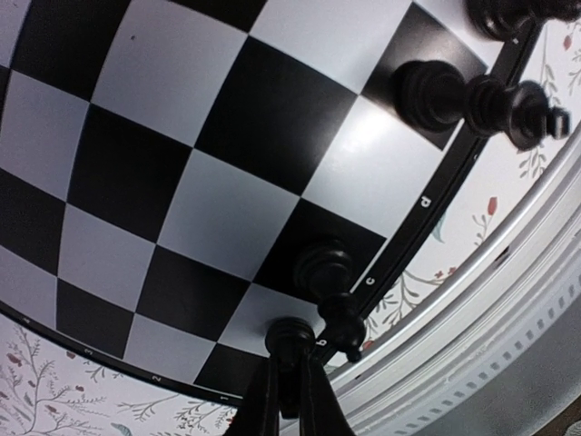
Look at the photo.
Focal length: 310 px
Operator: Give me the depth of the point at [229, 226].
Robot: ~8.6 centimetres
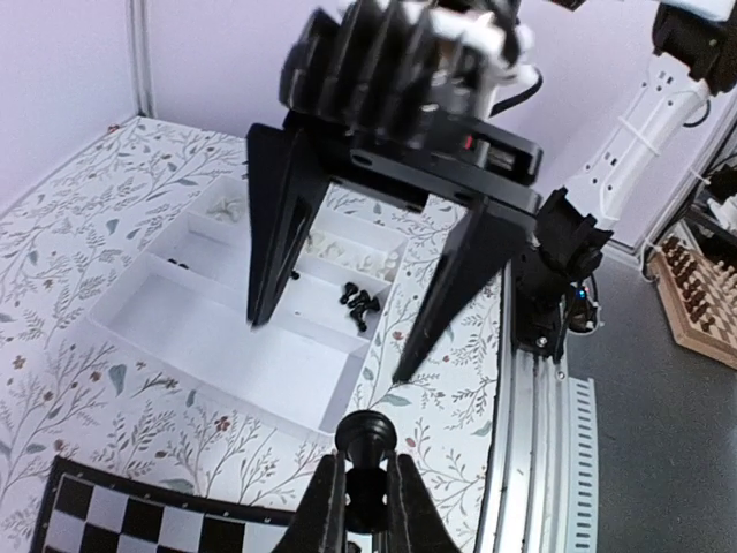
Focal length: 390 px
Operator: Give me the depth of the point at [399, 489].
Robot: ~7.3 centimetres
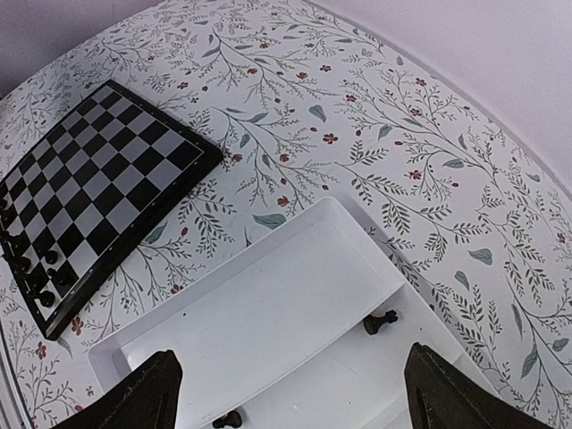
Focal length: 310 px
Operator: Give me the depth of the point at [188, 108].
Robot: ~38.2 centimetres
